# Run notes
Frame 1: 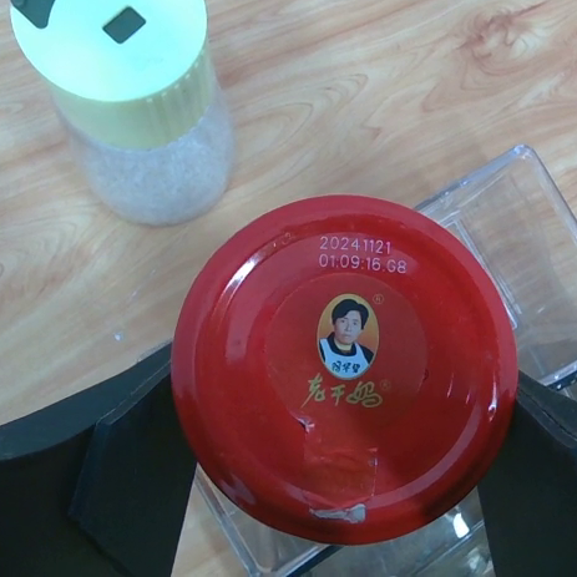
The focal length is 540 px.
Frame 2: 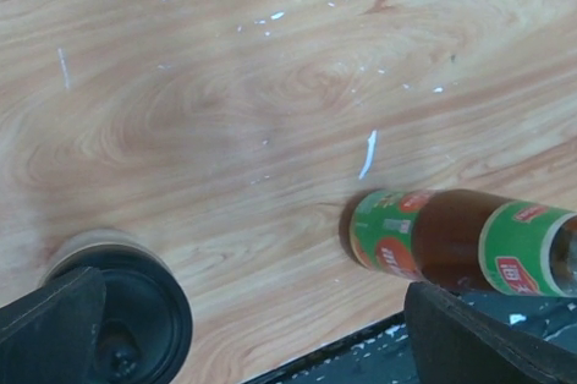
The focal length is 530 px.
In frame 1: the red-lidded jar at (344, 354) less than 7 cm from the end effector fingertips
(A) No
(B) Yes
(B) Yes
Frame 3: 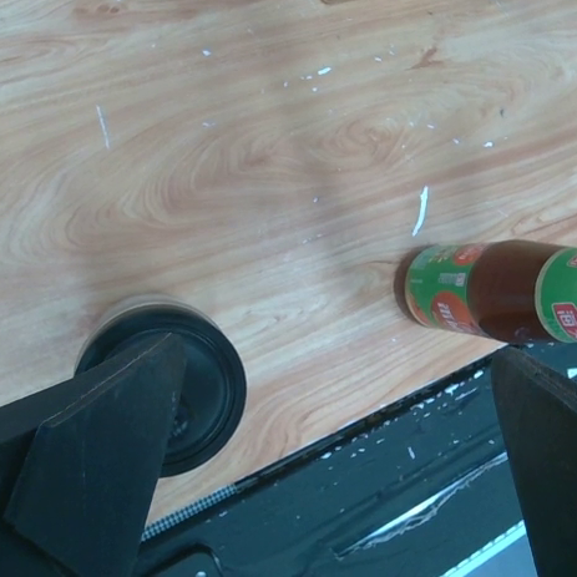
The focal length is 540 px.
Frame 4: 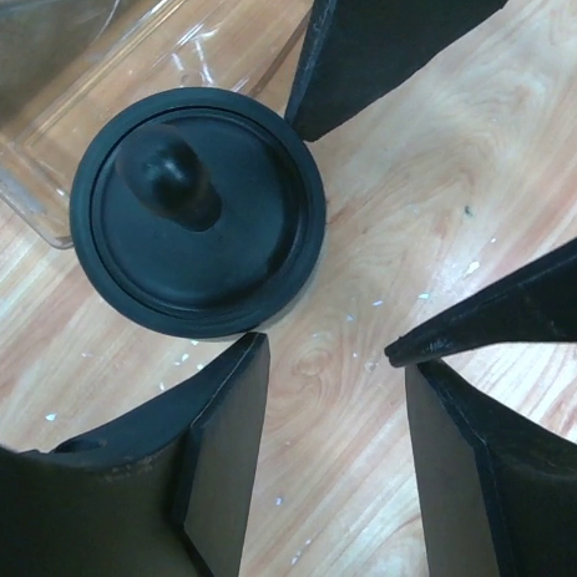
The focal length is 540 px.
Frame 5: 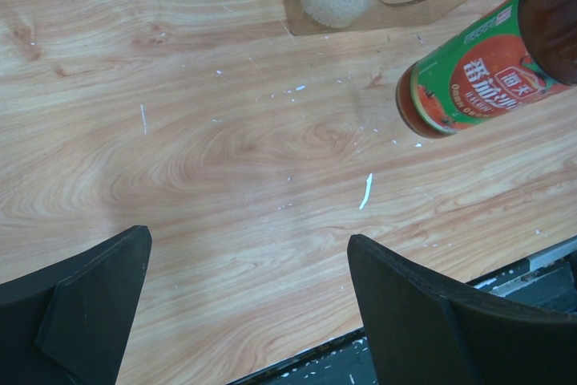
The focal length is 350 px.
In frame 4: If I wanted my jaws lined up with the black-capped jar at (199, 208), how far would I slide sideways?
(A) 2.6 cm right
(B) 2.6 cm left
(B) 2.6 cm left
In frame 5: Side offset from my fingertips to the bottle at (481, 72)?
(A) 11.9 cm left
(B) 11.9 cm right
(B) 11.9 cm right
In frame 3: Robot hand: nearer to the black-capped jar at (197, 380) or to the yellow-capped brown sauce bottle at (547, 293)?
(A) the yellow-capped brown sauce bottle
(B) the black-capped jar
(B) the black-capped jar
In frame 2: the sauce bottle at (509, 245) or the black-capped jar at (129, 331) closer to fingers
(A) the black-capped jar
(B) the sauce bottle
(A) the black-capped jar
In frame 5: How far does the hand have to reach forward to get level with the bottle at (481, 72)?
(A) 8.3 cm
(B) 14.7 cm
(A) 8.3 cm
